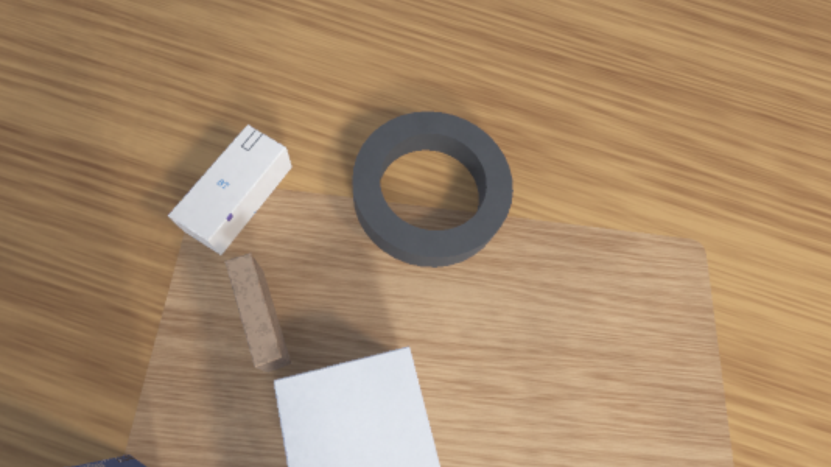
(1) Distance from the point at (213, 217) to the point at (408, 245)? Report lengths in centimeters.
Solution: about 12.8 centimeters
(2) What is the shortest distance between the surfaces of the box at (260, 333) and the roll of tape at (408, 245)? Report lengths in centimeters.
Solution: about 7.5 centimeters
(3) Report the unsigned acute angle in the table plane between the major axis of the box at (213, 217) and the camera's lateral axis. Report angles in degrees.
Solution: about 59 deg
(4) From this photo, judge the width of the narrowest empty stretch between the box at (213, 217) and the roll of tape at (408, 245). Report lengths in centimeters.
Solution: about 4.8 centimeters
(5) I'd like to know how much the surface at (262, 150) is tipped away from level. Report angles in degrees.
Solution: about 0 deg
